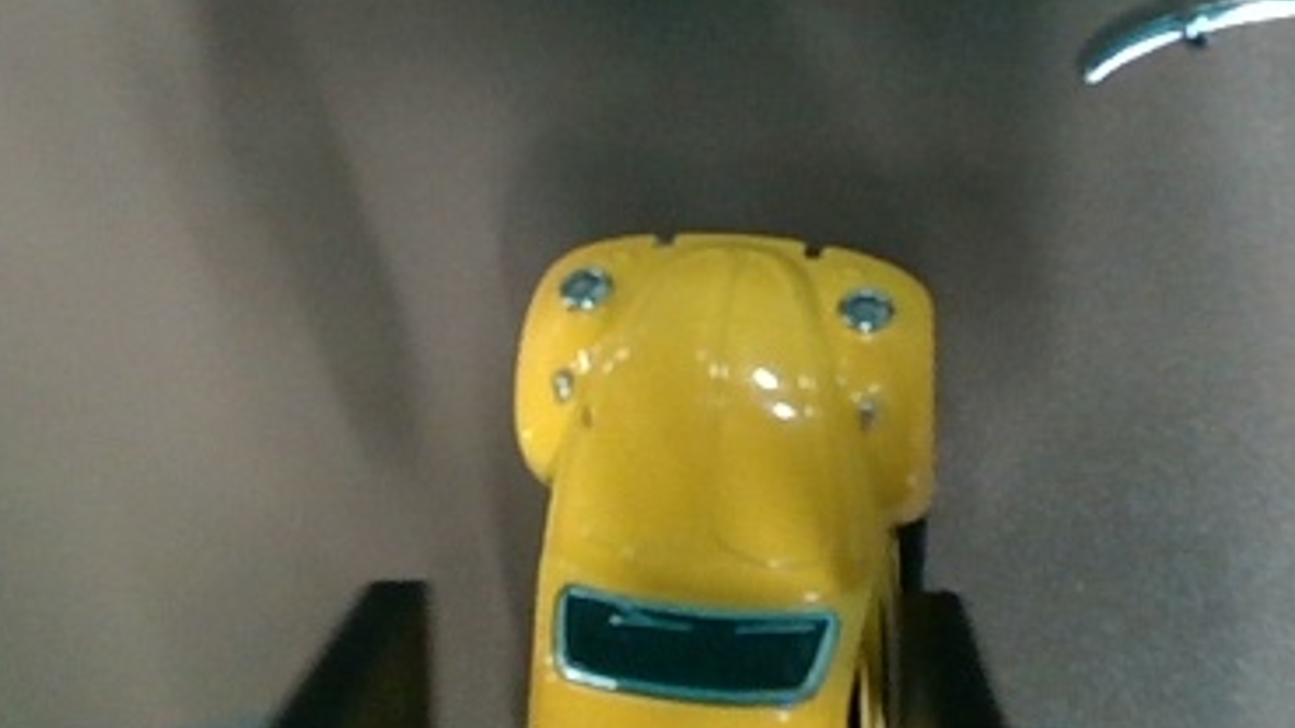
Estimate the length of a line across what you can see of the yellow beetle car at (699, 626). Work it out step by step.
Physical size: about 4.0 cm
Opposite edges: (537, 626), (890, 626)
Apparent size = 890 - 537 = 353 px
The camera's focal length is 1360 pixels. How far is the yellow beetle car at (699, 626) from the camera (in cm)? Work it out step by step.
Distance = focal length * physical size / apparent size = 1360 * 4.0 / 353 = 15.4 cm
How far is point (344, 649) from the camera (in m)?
0.142
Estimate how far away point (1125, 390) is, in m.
0.163
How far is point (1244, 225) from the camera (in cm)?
15.6
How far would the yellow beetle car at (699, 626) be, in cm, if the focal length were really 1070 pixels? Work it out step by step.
Distance = focal length * physical size / apparent size = 1070 * 4.0 / 353 = 12.1 cm
